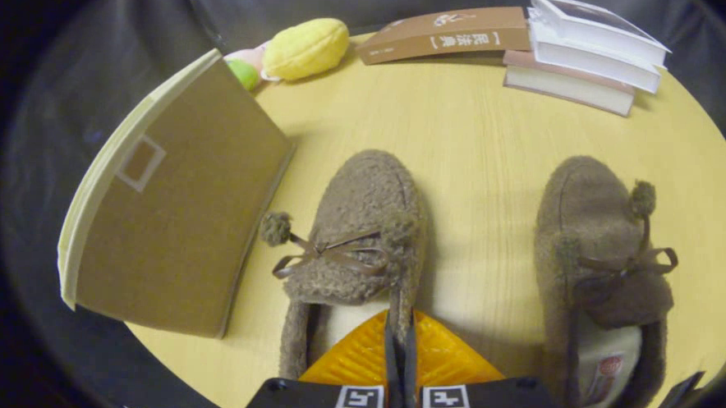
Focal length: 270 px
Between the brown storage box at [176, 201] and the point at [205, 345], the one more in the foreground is the brown storage box at [176, 201].
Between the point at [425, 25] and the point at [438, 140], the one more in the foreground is the point at [438, 140].
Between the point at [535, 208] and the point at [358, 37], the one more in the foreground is the point at [535, 208].
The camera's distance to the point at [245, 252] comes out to 27.0 centimeters.
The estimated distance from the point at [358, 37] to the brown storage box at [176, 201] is 56.3 centimeters.
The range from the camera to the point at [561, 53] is 20.1 centimeters.
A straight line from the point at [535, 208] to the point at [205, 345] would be 38.9 centimeters long.
